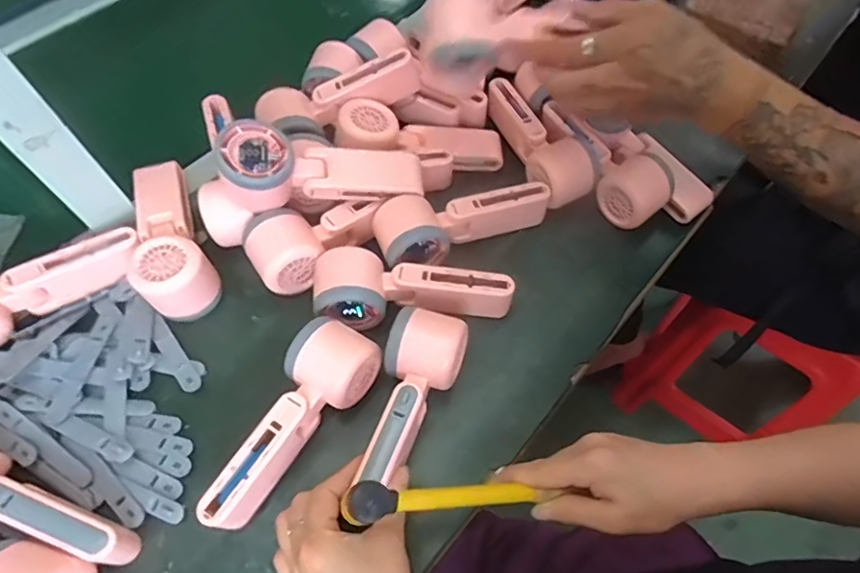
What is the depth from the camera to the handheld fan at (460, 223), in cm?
50.5
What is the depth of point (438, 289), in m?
0.443
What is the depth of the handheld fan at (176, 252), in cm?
47.8
